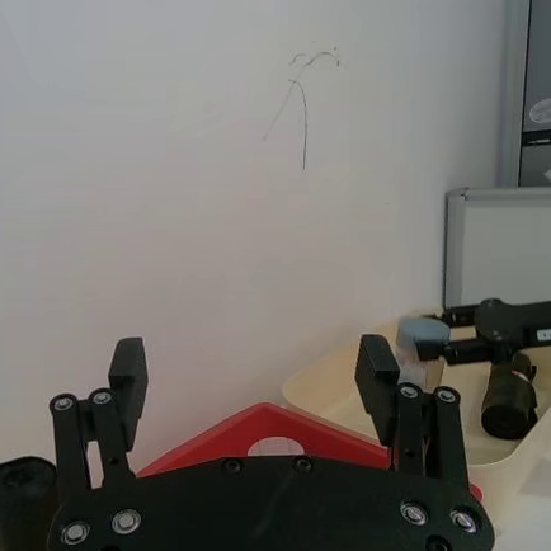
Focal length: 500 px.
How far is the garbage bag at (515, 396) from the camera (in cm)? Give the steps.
Real span ≈ 6.4 cm
Opposite edges: (484, 396), (536, 396)
Span in pixels = 536 − 484 = 52 px
Depth = focal length × real span ÷ span in pixels = 500 × 6.4 ÷ 52 = 61.5 cm
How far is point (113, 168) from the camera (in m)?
0.44
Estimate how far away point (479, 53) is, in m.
1.03
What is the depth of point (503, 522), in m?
0.48
